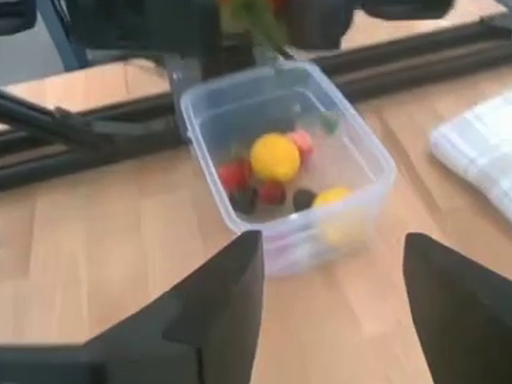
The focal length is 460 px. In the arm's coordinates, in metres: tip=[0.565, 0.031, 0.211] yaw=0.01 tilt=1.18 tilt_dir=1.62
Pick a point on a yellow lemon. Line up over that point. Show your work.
Yellow lemon: at (273, 151)
Where the gripper would land: below the image
Offset right in the image ≈ -0.050 m
Offset up in the image ≈ 0.239 m
Image right, in the arm's axes = (cos(yaw), sin(yaw)) = (cos(0.01), sin(0.01)) = (1.000, 0.010)
Image up, in the arm's axes = (-sin(yaw), cos(yaw)) = (-0.010, 1.000)
Move = offset right × image right + offset up × image up = -0.050 × (1.000, 0.010) + 0.239 × (-0.010, 1.000) = (-0.052, 0.238) m
Target = tip + move = (0.565, 0.031) + (-0.052, 0.238) = (0.513, 0.269) m
Distance to move = √((-0.052)² + 0.238²) = 0.244 m
Lined up already (within 0.02 m)? 0.244 ≥ 0.02, so no
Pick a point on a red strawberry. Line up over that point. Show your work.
Red strawberry: at (235, 175)
Where the gripper would land: below the image
Offset right in the image ≈ -0.084 m
Offset up in the image ≈ 0.227 m
Image right, in the arm's axes = (cos(yaw), sin(yaw)) = (cos(0.01), sin(0.01)) = (1.000, 0.010)
Image up, in the arm's axes = (-sin(yaw), cos(yaw)) = (-0.010, 1.000)
Move = offset right × image right + offset up × image up = -0.084 × (1.000, 0.010) + 0.227 × (-0.010, 1.000) = (-0.086, 0.226) m
Target = tip + move = (0.565, 0.031) + (-0.086, 0.226) = (0.479, 0.257) m
Distance to move = √((-0.086)² + 0.226²) = 0.242 m
Lined up already (within 0.02 m)? 0.242 ≥ 0.02, so no
